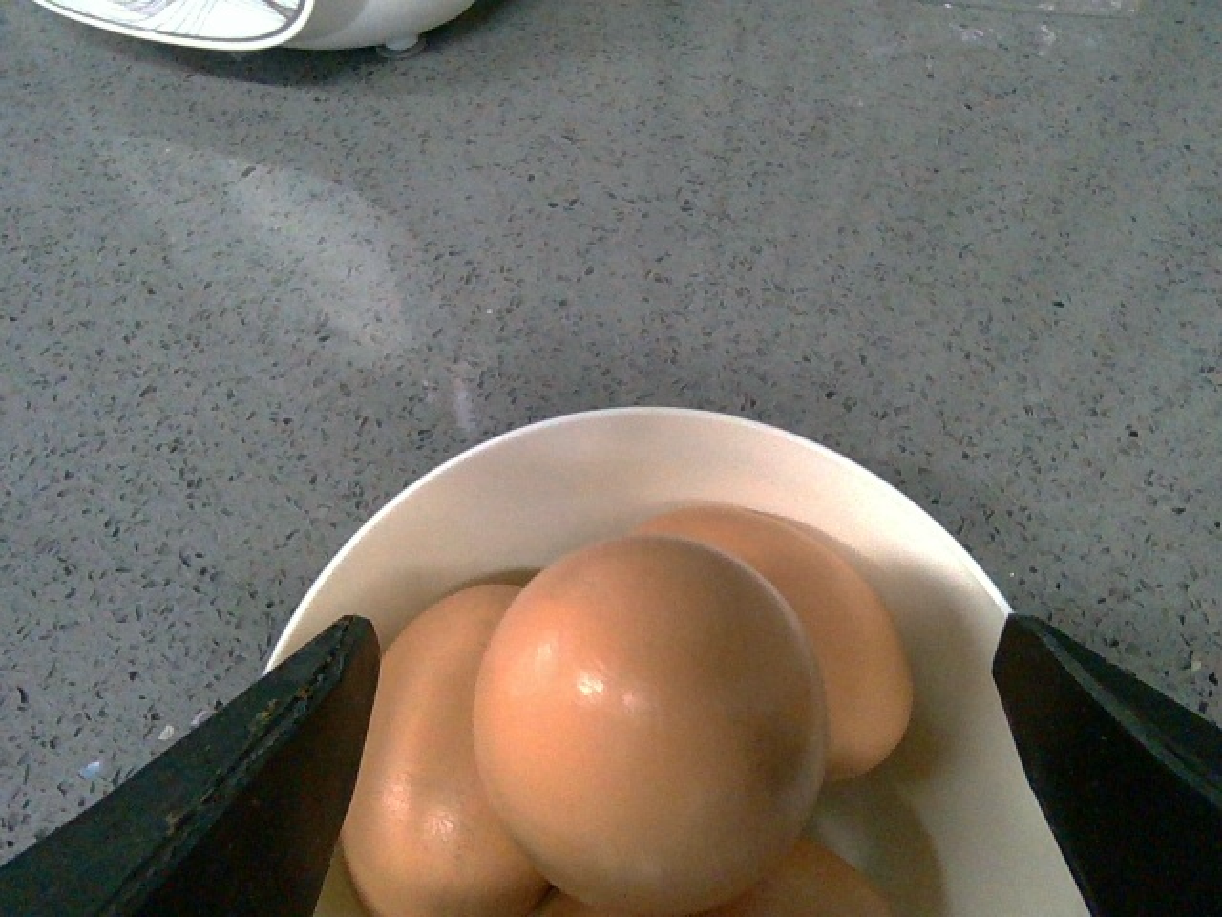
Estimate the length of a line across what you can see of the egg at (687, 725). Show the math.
Physical size ≈ 4.0 cm
Endpoints: (474, 725), (825, 725)
Apparent size = 825 - 474 = 351 px
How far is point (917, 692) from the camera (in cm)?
12.1
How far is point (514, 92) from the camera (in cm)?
26.6
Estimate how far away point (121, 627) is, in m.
0.17
